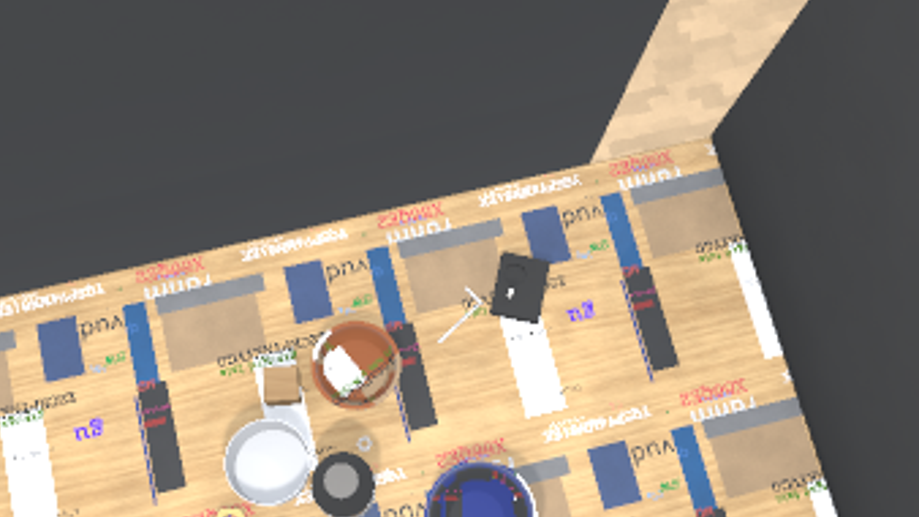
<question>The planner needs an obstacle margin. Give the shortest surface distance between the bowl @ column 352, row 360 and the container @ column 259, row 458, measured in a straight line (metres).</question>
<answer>0.04</answer>
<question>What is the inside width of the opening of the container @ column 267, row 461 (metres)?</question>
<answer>0.08</answer>
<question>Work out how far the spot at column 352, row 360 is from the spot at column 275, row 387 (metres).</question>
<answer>0.08</answer>
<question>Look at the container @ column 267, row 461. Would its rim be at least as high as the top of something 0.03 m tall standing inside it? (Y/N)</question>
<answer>Y.</answer>
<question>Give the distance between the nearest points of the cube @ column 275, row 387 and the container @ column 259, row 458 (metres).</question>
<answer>0.02</answer>
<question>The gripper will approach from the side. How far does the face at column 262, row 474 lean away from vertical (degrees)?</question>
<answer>90</answer>
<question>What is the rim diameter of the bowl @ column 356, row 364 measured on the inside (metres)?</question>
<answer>0.08</answer>
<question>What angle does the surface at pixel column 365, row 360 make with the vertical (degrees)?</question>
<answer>89</answer>
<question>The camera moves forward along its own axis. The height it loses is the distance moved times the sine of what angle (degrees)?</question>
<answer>74</answer>
